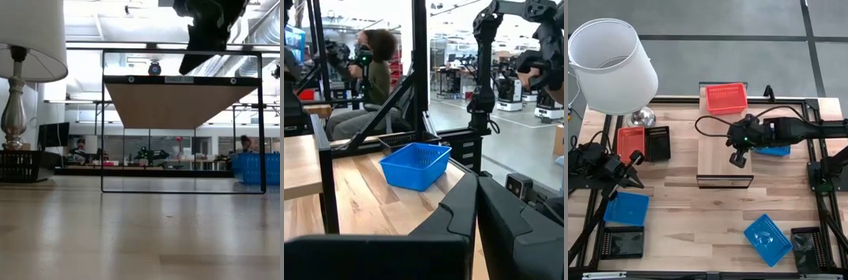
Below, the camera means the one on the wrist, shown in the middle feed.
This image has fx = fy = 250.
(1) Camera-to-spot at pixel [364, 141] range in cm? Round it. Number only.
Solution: 81
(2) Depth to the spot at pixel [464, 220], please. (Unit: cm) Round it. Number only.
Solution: 6
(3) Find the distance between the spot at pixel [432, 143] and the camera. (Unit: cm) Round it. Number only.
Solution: 74
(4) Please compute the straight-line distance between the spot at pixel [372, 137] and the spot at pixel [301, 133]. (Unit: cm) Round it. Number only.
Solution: 20
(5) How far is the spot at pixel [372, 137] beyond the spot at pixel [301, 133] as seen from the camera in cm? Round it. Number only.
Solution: 11
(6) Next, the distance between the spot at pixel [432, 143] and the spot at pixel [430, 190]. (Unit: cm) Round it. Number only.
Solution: 22
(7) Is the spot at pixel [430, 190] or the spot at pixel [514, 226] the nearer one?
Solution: spot at pixel [514, 226]
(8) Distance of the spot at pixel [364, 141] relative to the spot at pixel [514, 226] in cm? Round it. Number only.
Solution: 78
